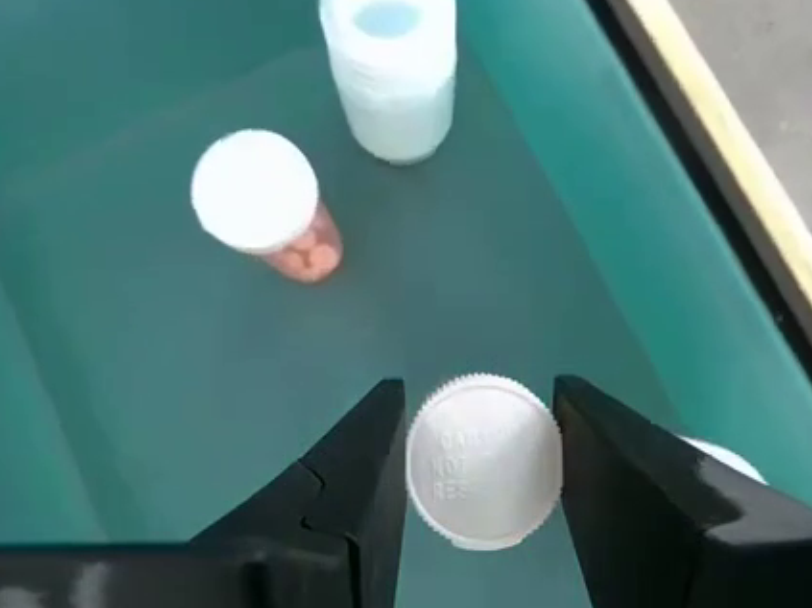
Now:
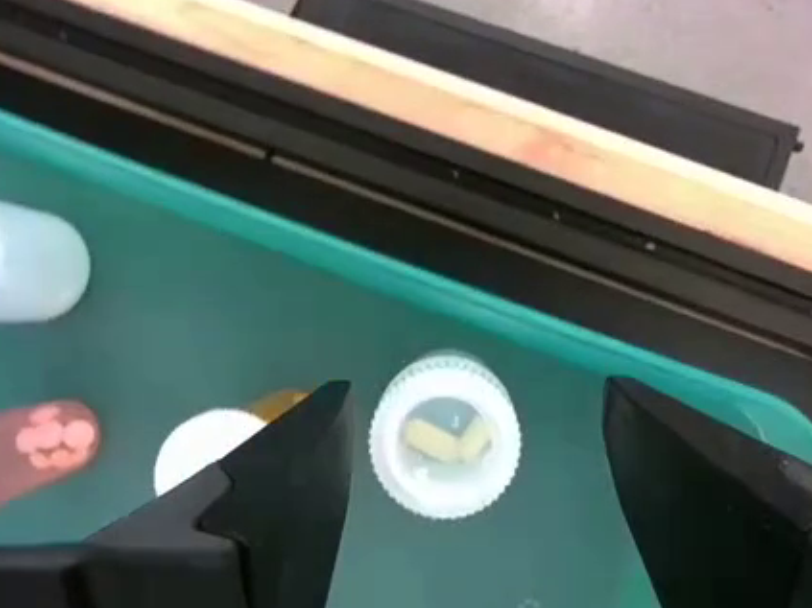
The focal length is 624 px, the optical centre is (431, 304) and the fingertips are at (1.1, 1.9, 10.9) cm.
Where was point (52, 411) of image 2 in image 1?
[321, 223]
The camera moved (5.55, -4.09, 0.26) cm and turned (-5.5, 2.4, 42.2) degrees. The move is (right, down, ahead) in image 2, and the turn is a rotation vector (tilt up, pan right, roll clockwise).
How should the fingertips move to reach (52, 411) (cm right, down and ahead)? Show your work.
Same point in image 1: (321, 223)
Lens distortion: small
Without the rotation = (321, 223) rotated by (5.5, -2.4, -42.2) degrees = (247, 272)
Parallax in x = 247 - 52 = 195 px
Pixels from centre = 247 - 431 = -184 px
Depth = (focal length * move right - pixels from centre * move ahead) / parallax = (624 * 5.55 - (-184) * 0.26) / 195 = (3463.2 - (-47.84)) / 195 = 3511.04 / 195 = 18.0 cm
Right of the camera ≈ -11.1 cm
Down from the camera ≈ 3.1 cm
From the fingertips = (right, down, depth) - fingertips = (-11.1, 3.1, 18.0) - (1.1, 1.9, 10.9) = (-12.2, 1.2, 7.1) cm
If I closed now, would that point be between the fingertips? no
